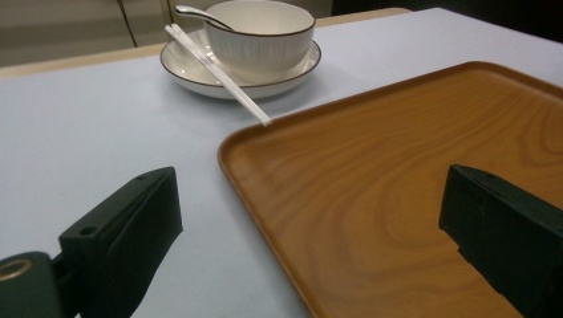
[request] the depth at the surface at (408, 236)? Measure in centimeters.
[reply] Maybe 19cm.
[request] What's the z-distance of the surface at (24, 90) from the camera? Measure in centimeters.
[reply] About 31cm.
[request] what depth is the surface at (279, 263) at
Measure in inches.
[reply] Maybe 6in.
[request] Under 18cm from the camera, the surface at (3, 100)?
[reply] no
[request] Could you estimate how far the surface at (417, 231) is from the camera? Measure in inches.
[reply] The depth is 7in.
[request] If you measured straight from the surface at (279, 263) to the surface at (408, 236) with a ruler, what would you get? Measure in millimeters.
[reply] It's about 87mm.
